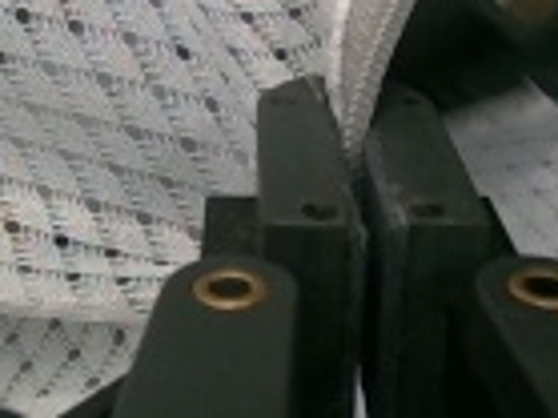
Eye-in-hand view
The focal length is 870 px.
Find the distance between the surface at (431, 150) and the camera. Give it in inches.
Roughly 3.5in.
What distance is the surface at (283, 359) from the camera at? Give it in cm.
I'd say 6.4cm.
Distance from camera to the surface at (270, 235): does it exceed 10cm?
no
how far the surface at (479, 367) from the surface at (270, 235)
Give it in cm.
2.1cm
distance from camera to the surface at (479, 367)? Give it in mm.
The surface at (479, 367) sits about 70mm away.
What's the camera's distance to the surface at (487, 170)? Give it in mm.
Looks like 179mm.
